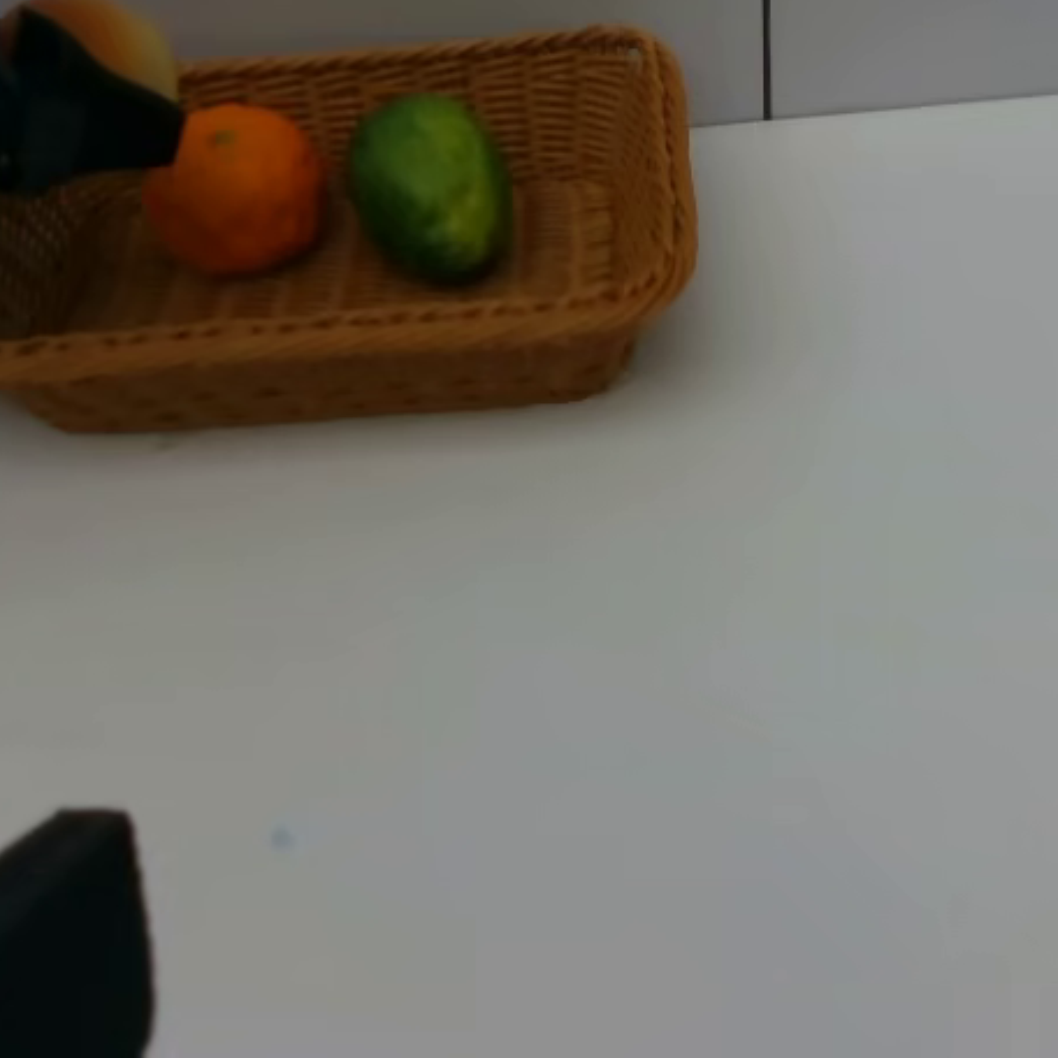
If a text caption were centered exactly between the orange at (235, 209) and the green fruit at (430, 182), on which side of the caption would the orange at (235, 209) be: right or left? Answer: Left.
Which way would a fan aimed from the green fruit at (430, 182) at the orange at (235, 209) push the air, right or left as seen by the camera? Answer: Left.
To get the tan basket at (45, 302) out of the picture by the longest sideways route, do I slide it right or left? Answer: Right.
